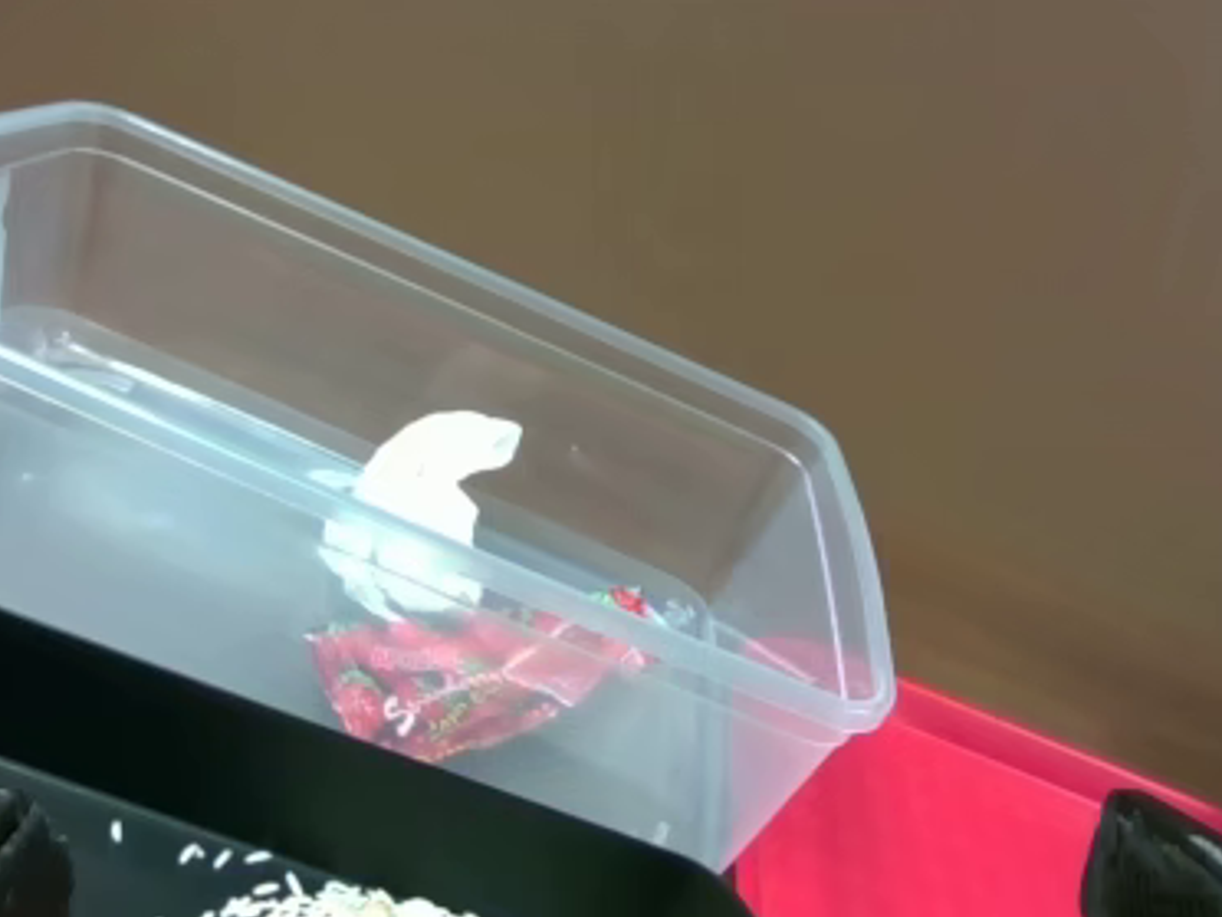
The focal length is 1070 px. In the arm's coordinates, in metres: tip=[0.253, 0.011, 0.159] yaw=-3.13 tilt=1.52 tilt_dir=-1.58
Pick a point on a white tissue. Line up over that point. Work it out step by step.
White tissue: at (454, 445)
Going straight down, the gripper lands: below the picture
Offset right in the picture ≈ -0.002 m
Offset up in the picture ≈ 0.269 m
Picture right, in the arm's axes = (cos(yaw), sin(yaw)) = (cos(-3.13), sin(-3.13)) = (-1.000, -0.012)
Picture up, in the arm's axes = (-sin(yaw), cos(yaw)) = (0.012, -1.000)
Move = offset right × picture right + offset up × picture up = -0.002 × (-1.000, -0.012) + 0.269 × (0.012, -1.000) = (0.005, -0.269) m
New position = tip + move = (0.253, 0.011) + (0.005, -0.269) = (0.258, -0.258) m
Distance to move = √(0.005² + (-0.269)²) = 0.269 m
Already lined up (within 0.02 m)? 0.269 ≥ 0.02, so no
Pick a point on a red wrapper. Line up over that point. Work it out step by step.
Red wrapper: at (454, 685)
Going straight down, the gripper lands: below the picture
Offset right in the picture ≈ 0.013 m
Offset up in the picture ≈ 0.147 m
Picture right, in the arm's axes = (cos(yaw), sin(yaw)) = (cos(-3.13), sin(-3.13)) = (-1.000, -0.012)
Picture up, in the arm's axes = (-sin(yaw), cos(yaw)) = (0.012, -1.000)
Move = offset right × picture right + offset up × picture up = 0.013 × (-1.000, -0.012) + 0.147 × (0.012, -1.000) = (-0.011, -0.147) m
New position = tip + move = (0.253, 0.011) + (-0.011, -0.147) = (0.242, -0.136) m
Distance to move = √((-0.011)² + (-0.147)²) = 0.147 m
Already lined up (within 0.02 m)? 0.147 ≥ 0.02, so no
